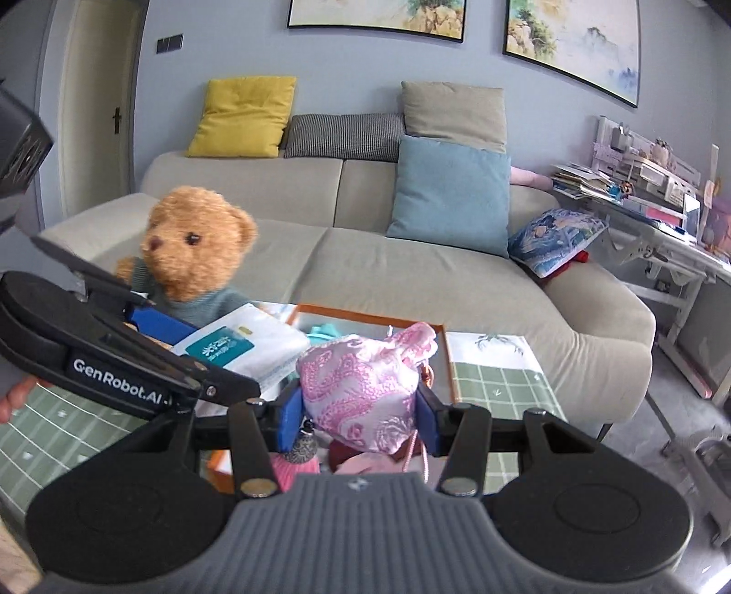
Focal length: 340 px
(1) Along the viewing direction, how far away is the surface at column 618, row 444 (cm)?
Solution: Depth: 87.6 cm.
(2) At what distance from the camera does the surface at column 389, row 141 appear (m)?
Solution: 1.242 m.
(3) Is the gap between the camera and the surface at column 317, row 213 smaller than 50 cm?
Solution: No.
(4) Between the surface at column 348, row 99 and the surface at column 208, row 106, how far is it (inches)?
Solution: 25.2 in or so.
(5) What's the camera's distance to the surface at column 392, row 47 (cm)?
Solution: Roughly 115.9 cm from the viewpoint.
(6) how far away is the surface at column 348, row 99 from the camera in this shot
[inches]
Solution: Roughly 50.7 in from the viewpoint.
